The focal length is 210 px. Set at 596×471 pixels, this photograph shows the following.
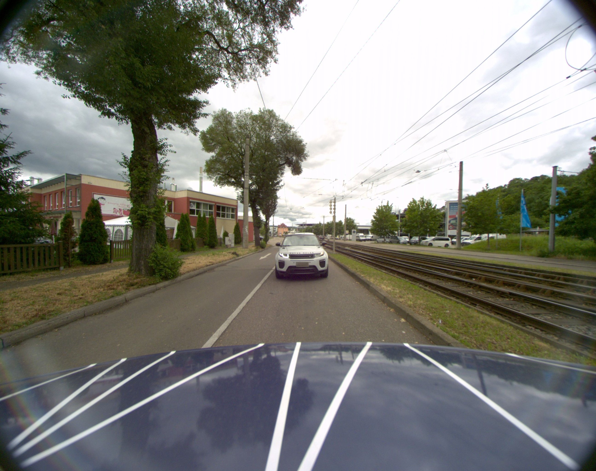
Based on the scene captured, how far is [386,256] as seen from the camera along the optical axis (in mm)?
17434

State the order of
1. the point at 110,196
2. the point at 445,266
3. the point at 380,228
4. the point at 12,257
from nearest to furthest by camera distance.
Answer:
the point at 12,257, the point at 445,266, the point at 110,196, the point at 380,228

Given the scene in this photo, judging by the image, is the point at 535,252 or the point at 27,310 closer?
the point at 27,310

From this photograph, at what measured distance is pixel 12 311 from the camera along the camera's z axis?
13.4ft

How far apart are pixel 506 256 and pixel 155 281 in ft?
91.7

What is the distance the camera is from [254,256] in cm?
1779

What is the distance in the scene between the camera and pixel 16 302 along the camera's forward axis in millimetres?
4541

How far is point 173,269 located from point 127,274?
2.10 meters

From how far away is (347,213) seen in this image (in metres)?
63.5

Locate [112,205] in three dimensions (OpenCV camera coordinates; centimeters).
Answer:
(-1924, -330, 2161)

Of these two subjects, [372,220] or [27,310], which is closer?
[27,310]

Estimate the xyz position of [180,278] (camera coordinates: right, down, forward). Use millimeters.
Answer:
(-4127, 1398, 7260)

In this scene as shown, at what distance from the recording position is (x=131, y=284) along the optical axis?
6053mm

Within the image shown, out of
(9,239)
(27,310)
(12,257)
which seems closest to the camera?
(27,310)

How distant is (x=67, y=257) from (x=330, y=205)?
1511 centimetres

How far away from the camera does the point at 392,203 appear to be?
154 feet

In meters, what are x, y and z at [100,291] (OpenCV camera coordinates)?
(-5.05, 1.37, 5.32)

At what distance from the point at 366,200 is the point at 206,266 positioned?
19140 mm

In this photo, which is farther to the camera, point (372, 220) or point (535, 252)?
point (372, 220)

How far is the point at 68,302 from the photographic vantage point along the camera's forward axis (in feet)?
15.4

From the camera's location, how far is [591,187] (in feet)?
45.3

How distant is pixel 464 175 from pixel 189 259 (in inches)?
1265

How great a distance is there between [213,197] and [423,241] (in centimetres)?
3689
